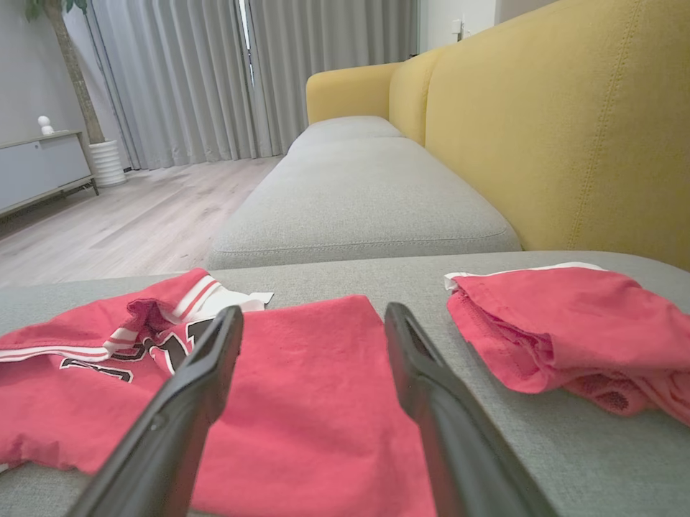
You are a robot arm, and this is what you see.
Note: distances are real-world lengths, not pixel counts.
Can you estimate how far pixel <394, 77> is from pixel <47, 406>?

2.51 m

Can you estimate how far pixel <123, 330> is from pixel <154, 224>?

1.86 m

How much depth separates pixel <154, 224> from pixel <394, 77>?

0.47 m

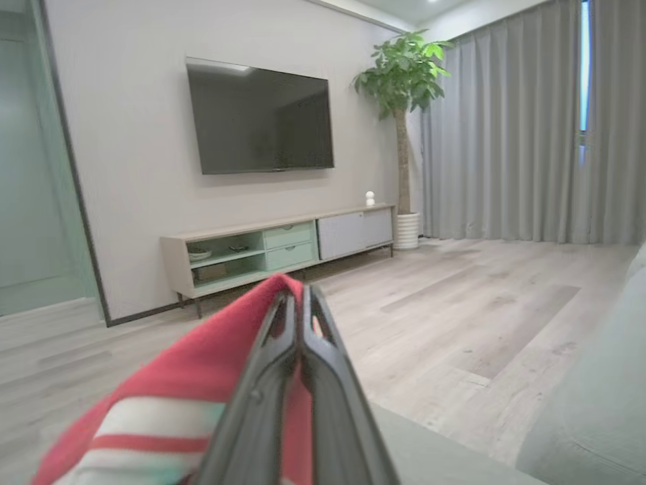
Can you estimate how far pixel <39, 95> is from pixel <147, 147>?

1.24 m

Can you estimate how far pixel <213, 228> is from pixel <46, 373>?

1.27 m

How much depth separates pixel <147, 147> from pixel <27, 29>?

0.31 m

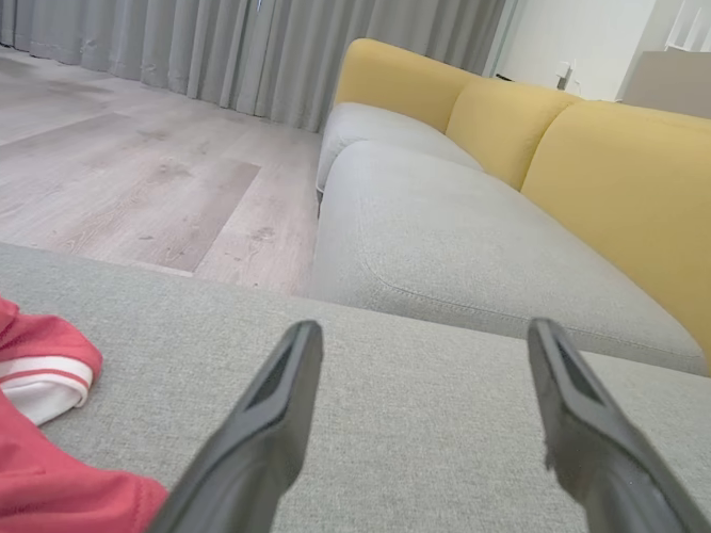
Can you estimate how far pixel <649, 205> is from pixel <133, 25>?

3.34 m

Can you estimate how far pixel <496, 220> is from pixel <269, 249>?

0.76 m

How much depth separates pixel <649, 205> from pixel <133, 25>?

2.38 m

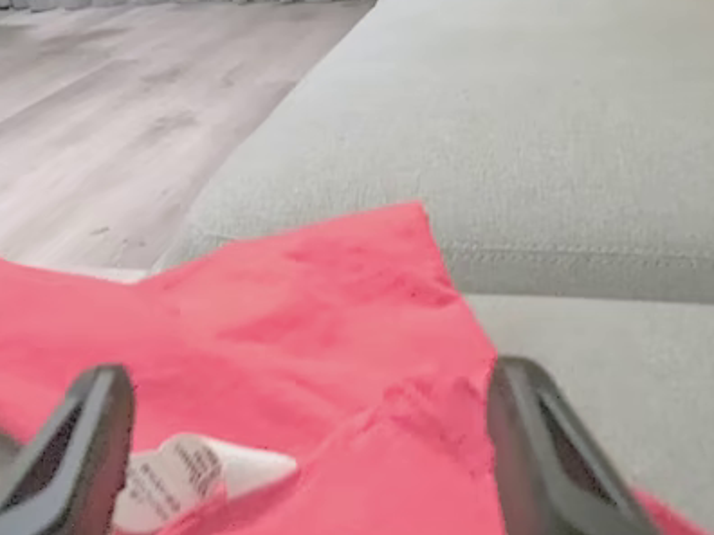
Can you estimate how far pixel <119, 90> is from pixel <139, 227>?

1.04 m

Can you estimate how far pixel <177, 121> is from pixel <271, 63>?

0.62 m

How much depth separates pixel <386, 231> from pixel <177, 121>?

1.73 m

